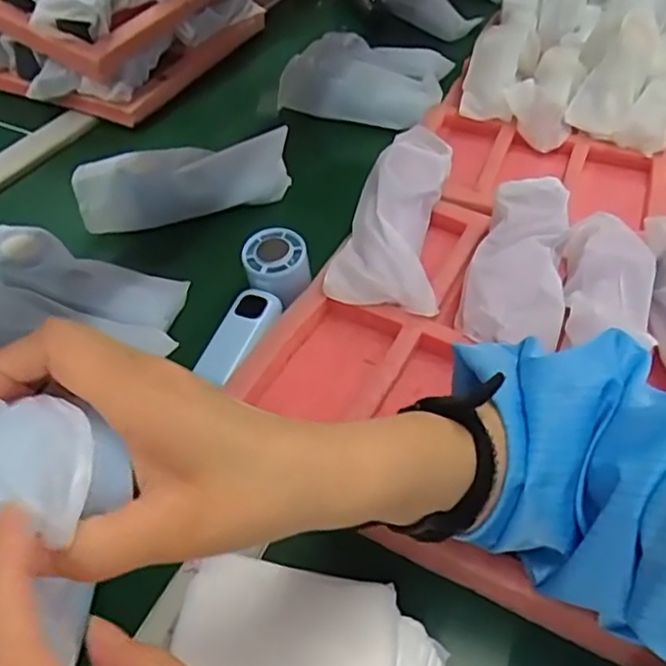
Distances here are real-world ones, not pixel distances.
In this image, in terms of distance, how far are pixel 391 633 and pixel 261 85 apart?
841mm

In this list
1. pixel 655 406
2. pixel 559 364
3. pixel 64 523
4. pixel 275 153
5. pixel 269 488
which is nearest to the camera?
pixel 64 523

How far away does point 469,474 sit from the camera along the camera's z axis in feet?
1.036

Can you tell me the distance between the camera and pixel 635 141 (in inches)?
26.96

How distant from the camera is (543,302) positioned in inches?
19.42

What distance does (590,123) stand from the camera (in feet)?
2.339

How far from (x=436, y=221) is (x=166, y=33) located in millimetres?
433

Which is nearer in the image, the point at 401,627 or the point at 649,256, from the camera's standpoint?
the point at 401,627

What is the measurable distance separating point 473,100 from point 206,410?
58.8 centimetres

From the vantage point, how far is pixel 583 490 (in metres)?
0.341

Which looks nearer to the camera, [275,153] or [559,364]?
[559,364]

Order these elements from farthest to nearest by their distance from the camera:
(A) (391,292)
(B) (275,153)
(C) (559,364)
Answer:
(B) (275,153) > (A) (391,292) > (C) (559,364)

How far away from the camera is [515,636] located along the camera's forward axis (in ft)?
1.291

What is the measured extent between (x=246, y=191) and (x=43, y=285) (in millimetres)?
225

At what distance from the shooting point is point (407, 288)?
0.518 metres

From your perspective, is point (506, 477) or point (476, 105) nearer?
point (506, 477)

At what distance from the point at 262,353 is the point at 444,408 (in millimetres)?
205

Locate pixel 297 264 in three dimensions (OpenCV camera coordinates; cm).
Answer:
(-3.0, -5.7, 53.8)

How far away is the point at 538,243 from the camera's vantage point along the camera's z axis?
527 millimetres

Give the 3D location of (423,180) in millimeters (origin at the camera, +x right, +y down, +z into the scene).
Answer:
(78, -132, 569)

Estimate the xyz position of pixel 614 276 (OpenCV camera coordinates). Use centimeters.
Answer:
(22.2, -4.4, 51.4)

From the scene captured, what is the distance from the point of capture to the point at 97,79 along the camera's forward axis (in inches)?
28.18

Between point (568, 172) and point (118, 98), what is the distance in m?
0.506
